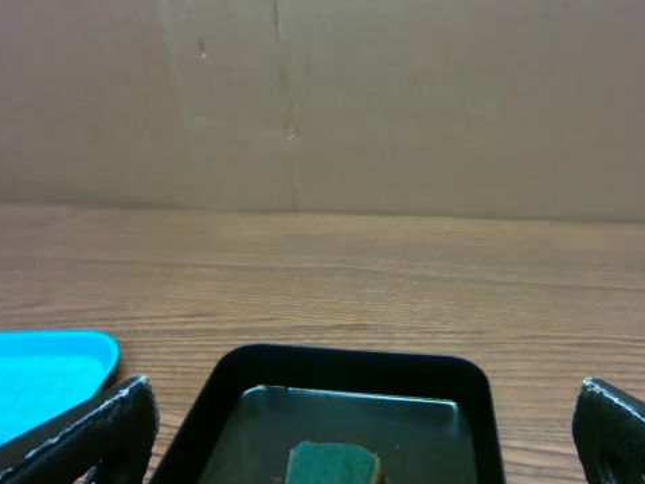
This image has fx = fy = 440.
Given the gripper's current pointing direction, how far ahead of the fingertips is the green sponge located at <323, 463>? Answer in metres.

About 0.100 m.

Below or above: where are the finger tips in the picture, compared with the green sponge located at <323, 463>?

In the picture, the finger tips are above the green sponge located at <323, 463>.

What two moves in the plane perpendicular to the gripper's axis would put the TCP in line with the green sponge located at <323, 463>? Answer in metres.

The gripper should go 0.023 m to the left and 0.147 m down.

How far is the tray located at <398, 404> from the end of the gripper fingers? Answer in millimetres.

242 mm.

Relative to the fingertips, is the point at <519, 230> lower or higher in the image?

In the image, the point at <519, 230> appears higher than the fingertips.

